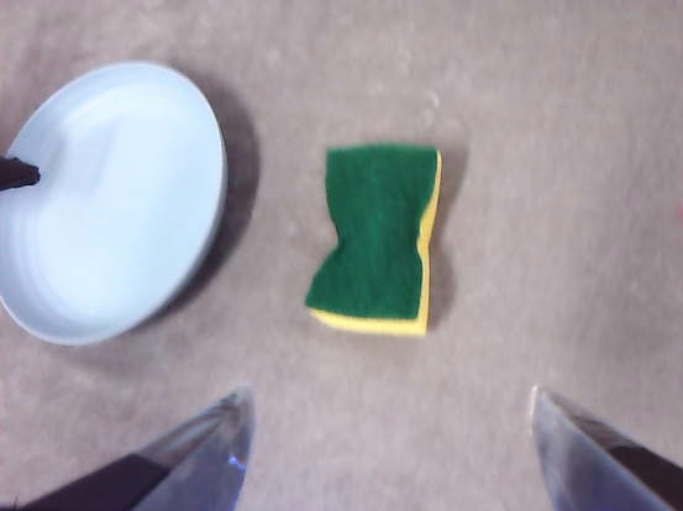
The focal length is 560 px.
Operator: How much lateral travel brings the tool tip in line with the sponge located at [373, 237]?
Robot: 0.4 in to the left
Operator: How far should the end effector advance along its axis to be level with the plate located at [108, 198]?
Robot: 11.5 in
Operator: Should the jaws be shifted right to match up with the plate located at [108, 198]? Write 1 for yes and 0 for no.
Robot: 0
